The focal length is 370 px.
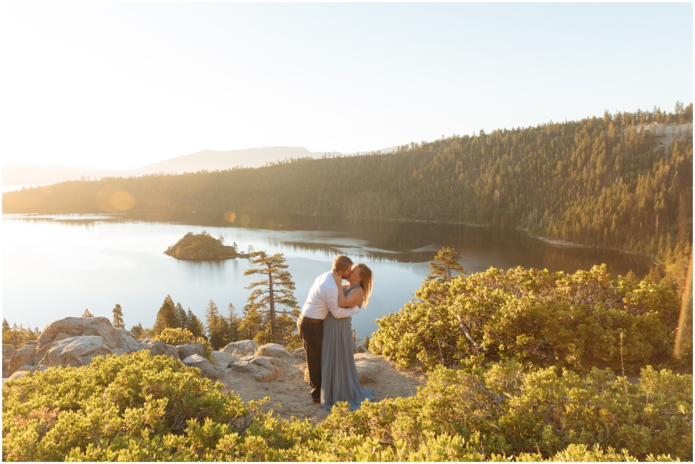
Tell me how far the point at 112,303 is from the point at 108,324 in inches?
1717

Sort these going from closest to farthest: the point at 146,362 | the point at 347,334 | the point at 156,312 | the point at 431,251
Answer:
1. the point at 146,362
2. the point at 347,334
3. the point at 156,312
4. the point at 431,251

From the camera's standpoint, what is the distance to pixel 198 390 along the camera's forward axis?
176 inches

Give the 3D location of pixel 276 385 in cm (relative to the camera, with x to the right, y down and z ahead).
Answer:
(-149, 322, 779)

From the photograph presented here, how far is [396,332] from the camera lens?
28.0 feet

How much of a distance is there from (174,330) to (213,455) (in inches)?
313

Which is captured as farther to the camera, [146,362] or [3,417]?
[146,362]

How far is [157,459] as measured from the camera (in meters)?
3.21

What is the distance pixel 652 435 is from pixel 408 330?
4994 mm

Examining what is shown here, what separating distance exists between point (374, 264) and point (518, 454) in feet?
184

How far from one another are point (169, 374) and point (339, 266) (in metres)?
2.77

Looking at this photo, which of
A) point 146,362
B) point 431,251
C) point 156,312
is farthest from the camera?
point 431,251

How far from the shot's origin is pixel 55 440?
128 inches

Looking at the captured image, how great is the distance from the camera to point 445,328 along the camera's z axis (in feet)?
26.1

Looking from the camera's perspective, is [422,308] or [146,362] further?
[422,308]

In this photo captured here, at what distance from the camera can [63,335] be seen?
28.9 feet

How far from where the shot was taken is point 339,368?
246 inches

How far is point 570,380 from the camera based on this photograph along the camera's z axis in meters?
4.38

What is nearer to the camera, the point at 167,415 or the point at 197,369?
the point at 167,415

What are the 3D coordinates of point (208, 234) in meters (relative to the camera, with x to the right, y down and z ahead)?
(-30.04, 0.60, 79.69)

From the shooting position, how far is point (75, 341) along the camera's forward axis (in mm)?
7809

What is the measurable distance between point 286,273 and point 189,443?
23.5 metres

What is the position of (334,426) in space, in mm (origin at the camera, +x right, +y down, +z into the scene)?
(-150, 2270, 4312)
